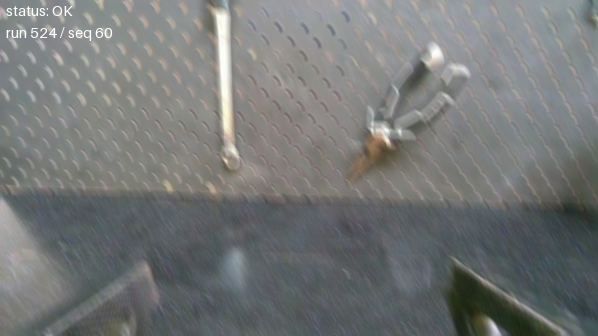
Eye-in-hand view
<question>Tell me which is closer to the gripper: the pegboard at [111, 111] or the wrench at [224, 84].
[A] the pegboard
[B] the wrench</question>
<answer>[B] the wrench</answer>
